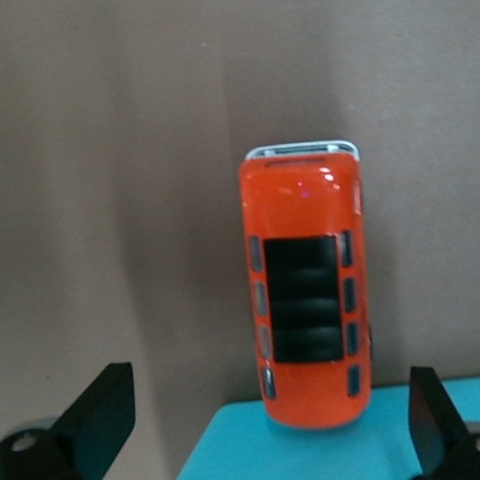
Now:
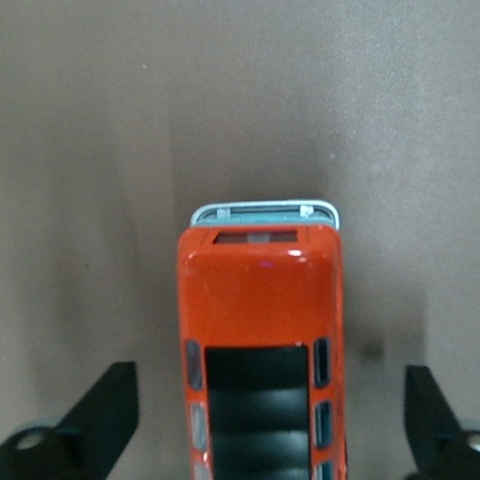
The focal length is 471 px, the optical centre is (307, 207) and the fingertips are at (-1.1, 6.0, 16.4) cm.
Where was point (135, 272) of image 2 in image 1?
[203, 203]
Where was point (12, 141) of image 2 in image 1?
[107, 108]
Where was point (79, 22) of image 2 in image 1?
[152, 13]
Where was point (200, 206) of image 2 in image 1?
[251, 149]
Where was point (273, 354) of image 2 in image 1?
[311, 242]
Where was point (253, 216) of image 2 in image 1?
[292, 153]
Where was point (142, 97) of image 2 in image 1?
[203, 68]
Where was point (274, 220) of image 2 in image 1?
[308, 153]
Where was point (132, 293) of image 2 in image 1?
[202, 219]
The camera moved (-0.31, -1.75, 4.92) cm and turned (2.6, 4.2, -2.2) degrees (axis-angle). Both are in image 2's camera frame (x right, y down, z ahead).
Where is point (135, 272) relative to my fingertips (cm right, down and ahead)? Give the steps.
In image 1: (203, 203)
Lens distortion: small
With the camera's turn undone = (203, 203) rotated by (-2.6, -4.2, 2.2) degrees = (166, 220)
Parallax in y = 220 - 272 = -52 px
Pixels from centre = 220 - 207 = 13 px
Depth = (focal length * move down - pixels from centre * move ahead) / parallax = (471 * (-1.75) - 13 * 4.92) / (-52) = (-824.25 - 63.96) / (-52) = -888.21 / (-52) = 17.1 cm
Right of the camera = (x - centre x) * depth / focal length = (135 - 307) * 17.1 / 471 = -6.2 cm
Down from the camera = (y - centre y) * depth / focal length = (272 - 207) * 17.1 / 471 = 2.4 cm
From the fingertips = (right, down, depth) - fingertips = (-6.2, 2.4, 17.1) - (-1.1, 6.0, 16.4) = (-5.1, -3.6, 0.7) cm
If I closed now, would that point be between the fingertips? no
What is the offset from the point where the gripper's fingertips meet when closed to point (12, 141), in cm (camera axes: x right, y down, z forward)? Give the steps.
In image 1: (107, 108)
Lens distortion: small
With the camera's turn undone = (107, 108) rotated by (-2.6, -4.2, 2.2) degrees = (71, 119)
Parallax in x = 71 - 12 = 59 px
Pixels from centre = 71 - 307 = -236 px
Depth = (focal length * move right - pixels from centre * move ahead) / parallax = (471 * (-0.31) - (-236) * 4.92) / 59 = (-146.01 - (-1161.12)) / 59 = 1015.11 / 59 = 17.2 cm
Right of the camera = (x - centre x) * depth / focal length = (12 - 307) * 17.2 / 471 = -10.8 cm
Down from the camera = (y - centre y) * depth / focal length = (141 - 207) * 17.2 / 471 = -2.4 cm
From the fingertips = (right, down, depth) - fingertips = (-10.8, -2.4, 17.2) - (-1.1, 6.0, 16.4) = (-9.7, -8.4, 0.8) cm
If I closed now, would that point be between the fingertips? no
